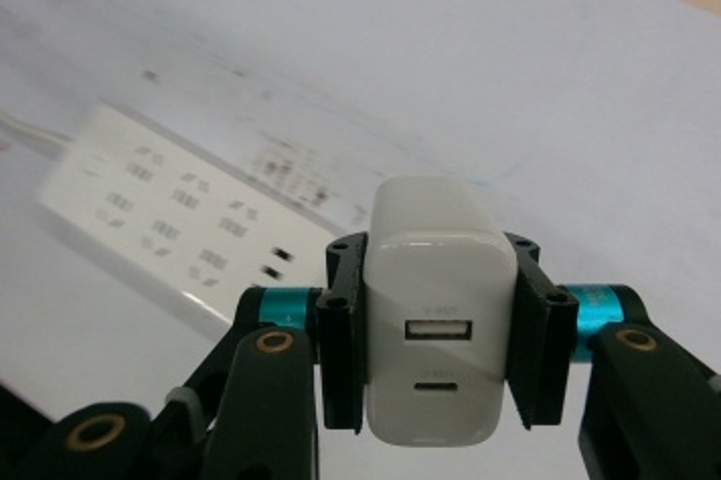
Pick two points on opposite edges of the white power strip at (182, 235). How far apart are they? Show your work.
Physical size ≈ 8.4 cm
Edge pixels: (158, 278), (222, 170)
Apparent size = sqrt((222 - 158)^2 + (278 - 170)^2) = 126 px
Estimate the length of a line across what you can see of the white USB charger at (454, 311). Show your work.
Physical size ≈ 2.9 cm
Edge pixels: (369, 311), (509, 311)
Apparent size = 509 - 369 = 140 px
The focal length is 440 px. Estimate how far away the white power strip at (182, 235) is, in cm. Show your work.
Depth = focal length * physical size / apparent size = 440 * 8.4 / 126 = 29.3 cm
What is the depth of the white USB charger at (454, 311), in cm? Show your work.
Depth = focal length * physical size / apparent size = 440 * 2.9 / 140 = 9.1 cm
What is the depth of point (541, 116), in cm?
31.7
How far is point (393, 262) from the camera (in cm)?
8.6
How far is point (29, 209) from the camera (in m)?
0.341
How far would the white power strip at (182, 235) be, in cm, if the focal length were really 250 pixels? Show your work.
Depth = focal length * physical size / apparent size = 250 * 8.4 / 126 = 16.7 cm
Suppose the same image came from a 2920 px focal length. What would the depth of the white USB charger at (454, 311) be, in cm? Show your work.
Depth = focal length * physical size / apparent size = 2920 * 2.9 / 140 = 60.5 cm
